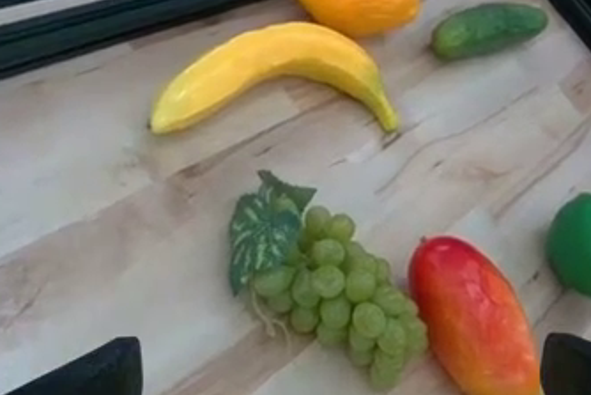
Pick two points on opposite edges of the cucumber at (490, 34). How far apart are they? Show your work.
True size ~ 4.4 cm
Opposite edges: (483, 4), (495, 52)
Apparent size = sqrt((495 - 483)**2 + (52 - 4)**2) = 49 px
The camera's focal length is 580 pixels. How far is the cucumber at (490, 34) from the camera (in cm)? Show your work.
Depth = focal length * true size / apparent size = 580 * 4.4 / 49 = 52.1 cm
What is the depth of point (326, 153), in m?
0.411
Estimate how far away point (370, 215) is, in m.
0.407
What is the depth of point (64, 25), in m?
0.346
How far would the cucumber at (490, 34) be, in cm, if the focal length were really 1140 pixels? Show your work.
Depth = focal length * true size / apparent size = 1140 * 4.4 / 49 = 102.4 cm
